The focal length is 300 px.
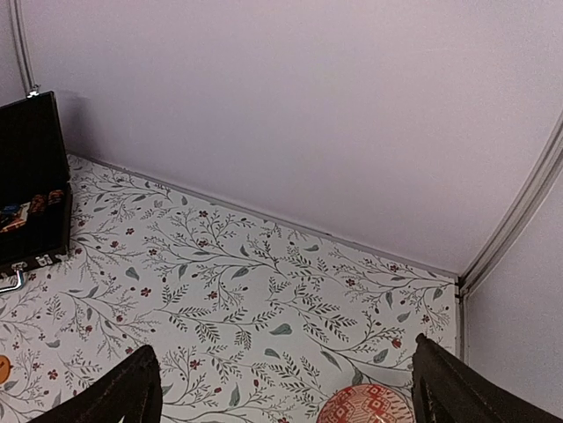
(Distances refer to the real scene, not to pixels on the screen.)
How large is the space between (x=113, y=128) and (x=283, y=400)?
25.17 inches

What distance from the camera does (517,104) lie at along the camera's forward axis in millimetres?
307

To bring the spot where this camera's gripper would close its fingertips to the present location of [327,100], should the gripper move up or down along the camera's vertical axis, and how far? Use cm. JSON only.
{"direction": "up", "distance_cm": 21.0}

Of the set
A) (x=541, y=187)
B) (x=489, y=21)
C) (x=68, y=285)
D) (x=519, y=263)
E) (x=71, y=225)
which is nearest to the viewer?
(x=489, y=21)

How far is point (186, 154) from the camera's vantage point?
1.875ft

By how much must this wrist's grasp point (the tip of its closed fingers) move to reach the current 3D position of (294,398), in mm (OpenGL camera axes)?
(13, -187, -237)

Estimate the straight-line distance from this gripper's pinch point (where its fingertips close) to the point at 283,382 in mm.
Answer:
305

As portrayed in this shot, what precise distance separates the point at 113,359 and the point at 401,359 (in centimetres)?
40.9

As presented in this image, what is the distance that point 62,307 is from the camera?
373 millimetres

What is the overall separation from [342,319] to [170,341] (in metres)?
0.253

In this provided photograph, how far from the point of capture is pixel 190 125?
0.524 m

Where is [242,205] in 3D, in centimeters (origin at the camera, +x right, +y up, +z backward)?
(-8.1, 0.8, -60.0)

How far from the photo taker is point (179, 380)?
33.1 centimetres

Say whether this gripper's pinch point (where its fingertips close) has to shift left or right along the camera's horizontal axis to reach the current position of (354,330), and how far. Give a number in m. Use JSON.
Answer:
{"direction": "right", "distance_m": 0.103}

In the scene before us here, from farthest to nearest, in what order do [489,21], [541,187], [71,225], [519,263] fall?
[71,225]
[519,263]
[541,187]
[489,21]

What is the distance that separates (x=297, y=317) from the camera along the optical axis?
1.380 feet

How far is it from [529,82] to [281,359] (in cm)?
50.4

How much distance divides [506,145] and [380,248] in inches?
11.67

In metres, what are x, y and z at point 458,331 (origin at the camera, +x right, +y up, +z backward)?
(0.291, -0.201, -0.410)

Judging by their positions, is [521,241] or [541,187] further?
[521,241]

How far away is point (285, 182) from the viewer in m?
0.532

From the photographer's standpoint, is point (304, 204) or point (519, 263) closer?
point (519, 263)

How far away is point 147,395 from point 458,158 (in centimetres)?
45.7

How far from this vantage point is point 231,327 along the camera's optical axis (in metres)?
0.400

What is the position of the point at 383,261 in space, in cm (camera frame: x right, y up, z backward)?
(18.0, -9.2, -51.4)

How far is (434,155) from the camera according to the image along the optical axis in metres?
0.405

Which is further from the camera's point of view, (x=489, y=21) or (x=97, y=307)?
(x=97, y=307)
